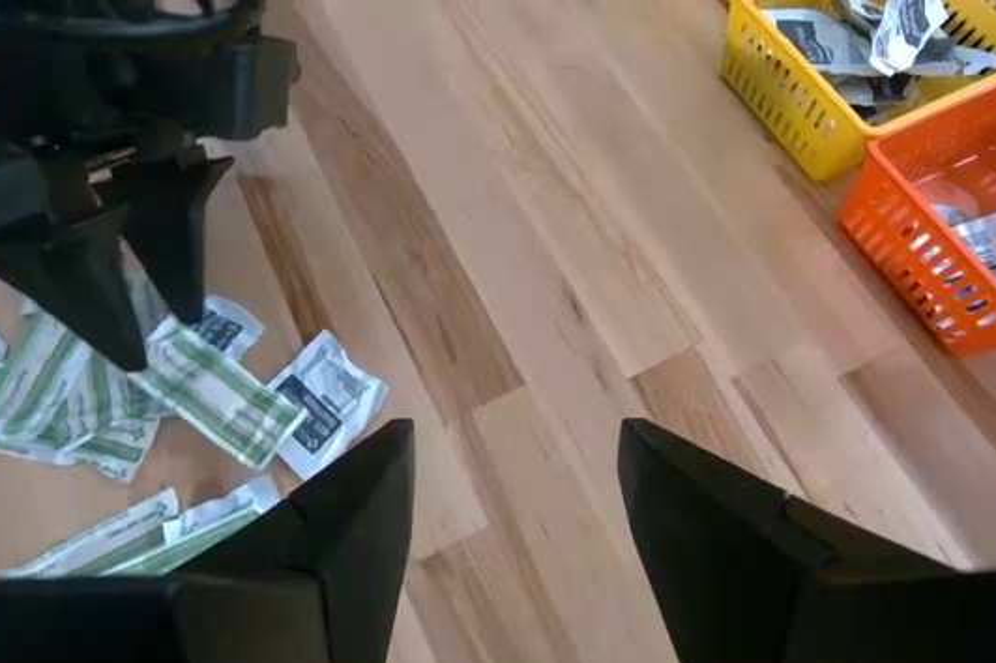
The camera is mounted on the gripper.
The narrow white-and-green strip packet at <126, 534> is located 23.0 centimeters from the end effector's fingertips.
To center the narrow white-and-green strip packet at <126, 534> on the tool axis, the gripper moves 15.8 centimeters to the left and 11.7 centimeters down.
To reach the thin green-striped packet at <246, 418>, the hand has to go left.
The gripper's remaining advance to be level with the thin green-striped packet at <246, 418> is 15.4 centimeters.
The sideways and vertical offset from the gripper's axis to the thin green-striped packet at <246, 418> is 11.2 centimeters to the left and 7.8 centimeters down.
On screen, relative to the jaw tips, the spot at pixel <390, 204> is higher.
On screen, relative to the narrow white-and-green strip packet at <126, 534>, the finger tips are higher.
